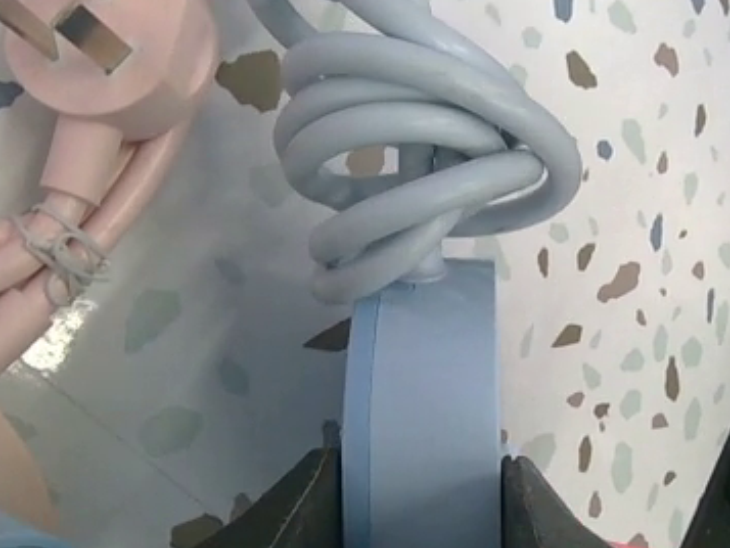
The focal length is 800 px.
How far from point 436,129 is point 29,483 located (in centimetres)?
9.3

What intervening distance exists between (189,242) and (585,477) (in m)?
0.18

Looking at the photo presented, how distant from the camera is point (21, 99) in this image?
0.17 meters

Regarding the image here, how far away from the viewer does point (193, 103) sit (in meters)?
0.17

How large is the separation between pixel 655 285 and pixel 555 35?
11.2cm

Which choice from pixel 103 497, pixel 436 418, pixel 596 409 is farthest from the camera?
pixel 596 409

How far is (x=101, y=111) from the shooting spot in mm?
154

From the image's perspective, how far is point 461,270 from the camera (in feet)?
0.51

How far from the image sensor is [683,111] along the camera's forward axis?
13.23 inches

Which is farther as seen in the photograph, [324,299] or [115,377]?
[115,377]

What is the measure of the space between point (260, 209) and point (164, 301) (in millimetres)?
34

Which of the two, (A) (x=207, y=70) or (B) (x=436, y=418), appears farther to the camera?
(A) (x=207, y=70)

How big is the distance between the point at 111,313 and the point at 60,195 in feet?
0.11

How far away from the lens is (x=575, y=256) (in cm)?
28.8

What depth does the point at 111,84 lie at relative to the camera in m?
0.15

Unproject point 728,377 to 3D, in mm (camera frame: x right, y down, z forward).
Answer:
(177, 50, 367)

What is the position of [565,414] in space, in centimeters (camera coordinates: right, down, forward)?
(7.4, 5.2, 28.5)

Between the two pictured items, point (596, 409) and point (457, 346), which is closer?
point (457, 346)

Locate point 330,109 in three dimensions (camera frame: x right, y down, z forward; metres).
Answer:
(-0.006, -0.029, 0.146)

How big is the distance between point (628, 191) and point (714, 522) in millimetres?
168

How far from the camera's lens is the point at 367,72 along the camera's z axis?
140 millimetres

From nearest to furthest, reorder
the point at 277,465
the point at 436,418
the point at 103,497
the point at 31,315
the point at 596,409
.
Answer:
1. the point at 436,418
2. the point at 31,315
3. the point at 103,497
4. the point at 277,465
5. the point at 596,409

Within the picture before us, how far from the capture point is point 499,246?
262 mm
